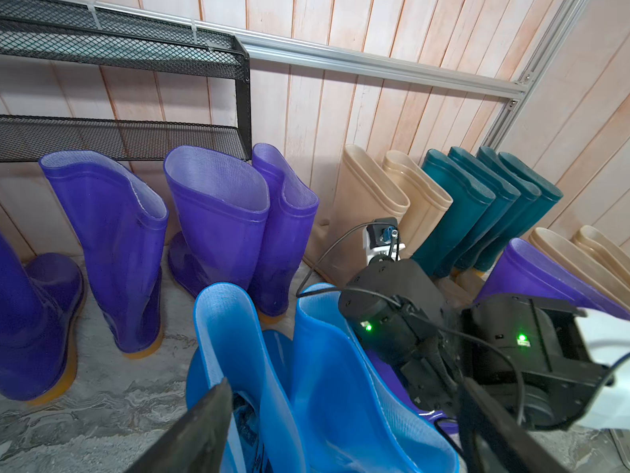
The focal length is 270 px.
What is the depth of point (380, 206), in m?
0.39
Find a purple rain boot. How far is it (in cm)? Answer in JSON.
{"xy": [116, 212], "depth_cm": 31.9}
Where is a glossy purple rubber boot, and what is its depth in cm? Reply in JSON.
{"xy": [293, 198], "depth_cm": 32.3}
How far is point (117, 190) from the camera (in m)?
0.31
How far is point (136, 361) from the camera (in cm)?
41.0
